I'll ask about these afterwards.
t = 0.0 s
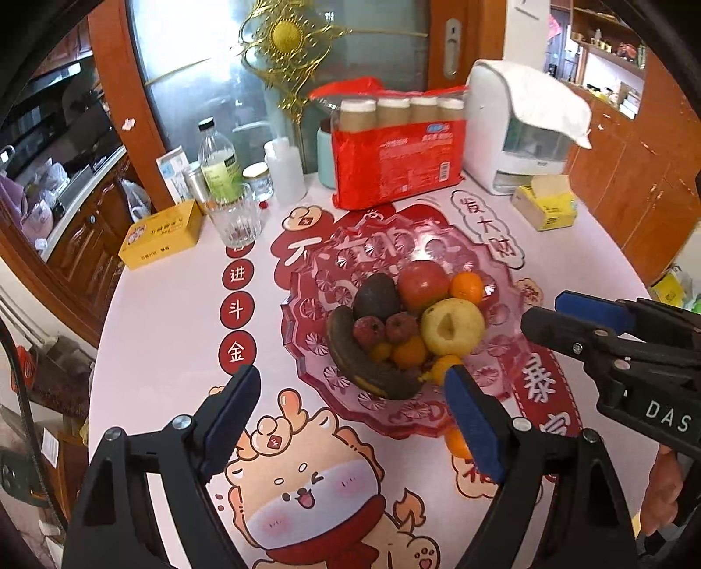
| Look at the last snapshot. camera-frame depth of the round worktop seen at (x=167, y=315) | 36.0 cm |
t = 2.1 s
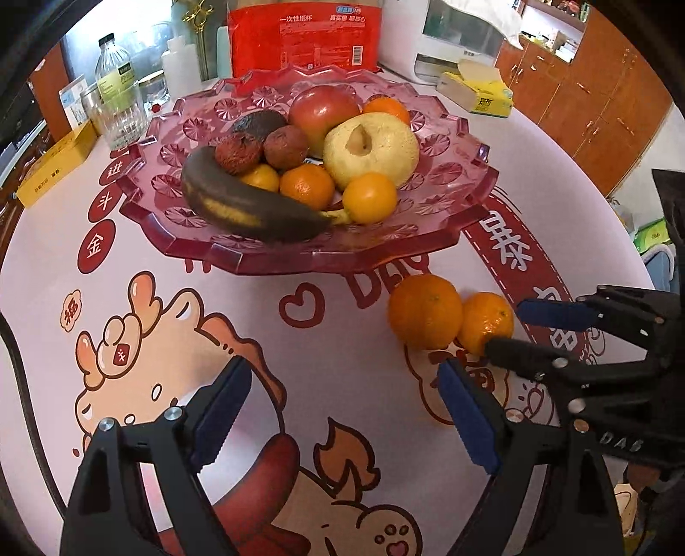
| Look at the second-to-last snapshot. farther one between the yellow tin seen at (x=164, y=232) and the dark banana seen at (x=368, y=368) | the yellow tin |
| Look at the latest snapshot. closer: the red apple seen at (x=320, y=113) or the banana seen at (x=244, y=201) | the banana |
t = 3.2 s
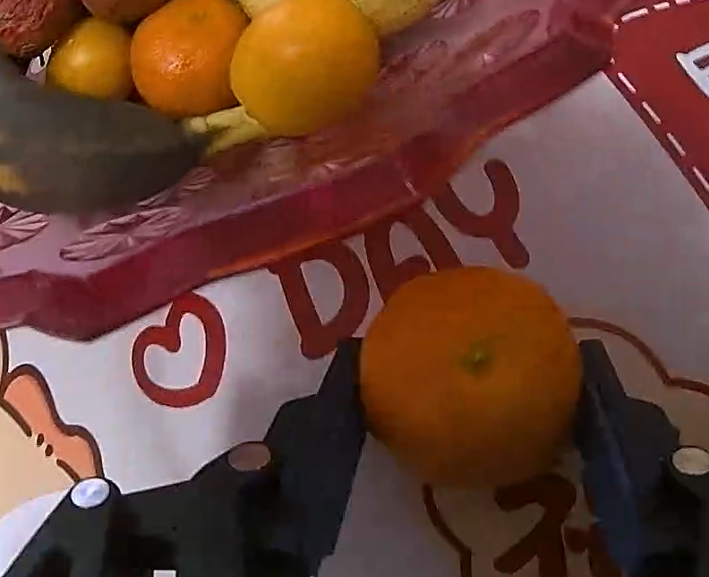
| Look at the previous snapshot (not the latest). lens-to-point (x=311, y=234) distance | 14.5 cm |
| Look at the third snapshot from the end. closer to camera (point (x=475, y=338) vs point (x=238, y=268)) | point (x=475, y=338) |
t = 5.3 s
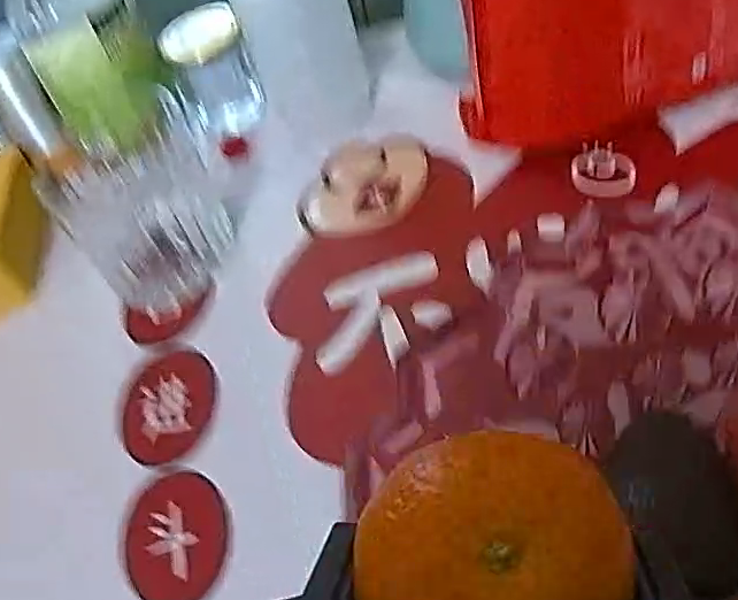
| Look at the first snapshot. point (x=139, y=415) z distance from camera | 26.5 cm |
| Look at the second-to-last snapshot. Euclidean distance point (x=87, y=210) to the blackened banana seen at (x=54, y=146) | 1.7 cm |
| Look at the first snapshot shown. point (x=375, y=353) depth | 27.6 cm |
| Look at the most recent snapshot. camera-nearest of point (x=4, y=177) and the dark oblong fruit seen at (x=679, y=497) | the dark oblong fruit seen at (x=679, y=497) |
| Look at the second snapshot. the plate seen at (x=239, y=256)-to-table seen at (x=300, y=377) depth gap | 5.0 cm |
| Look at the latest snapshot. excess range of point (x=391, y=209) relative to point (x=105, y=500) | 6.4 cm |
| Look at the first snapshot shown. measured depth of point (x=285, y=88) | 41.7 cm |
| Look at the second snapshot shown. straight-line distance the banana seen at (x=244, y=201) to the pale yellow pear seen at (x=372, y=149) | 9.1 cm |
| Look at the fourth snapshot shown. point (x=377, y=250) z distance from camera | 35.3 cm |
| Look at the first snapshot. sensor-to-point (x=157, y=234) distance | 40.7 cm |
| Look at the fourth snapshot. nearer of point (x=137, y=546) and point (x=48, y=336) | point (x=137, y=546) |
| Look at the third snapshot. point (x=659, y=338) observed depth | 12.1 cm |
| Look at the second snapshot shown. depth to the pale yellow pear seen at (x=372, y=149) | 15.7 cm |
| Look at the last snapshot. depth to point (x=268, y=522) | 27.9 cm |
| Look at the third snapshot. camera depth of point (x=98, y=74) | 14.0 cm |
